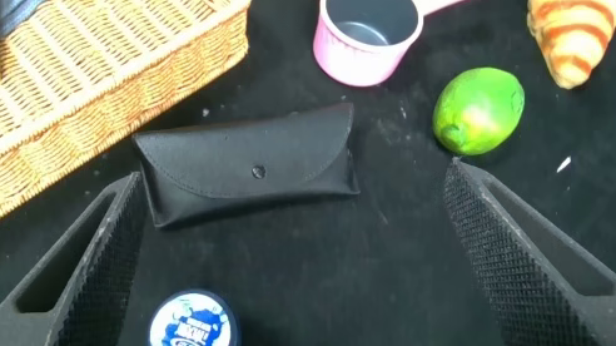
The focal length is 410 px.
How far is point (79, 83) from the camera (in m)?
0.34
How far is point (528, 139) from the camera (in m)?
0.37
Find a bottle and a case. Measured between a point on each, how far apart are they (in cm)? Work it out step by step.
Bottle: pixel (192, 336), depth ≈ 20.6 cm
Case: pixel (251, 167), depth ≈ 30.0 cm
Offset across the image ≈ 9.7 cm
Depth offset = 30.0 − 20.6 = 9.4 cm
Straight-line distance = √(offset across the image² + depth offset²) = √(9.7² + 9.4²) = 13.5 cm
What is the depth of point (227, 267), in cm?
30.0
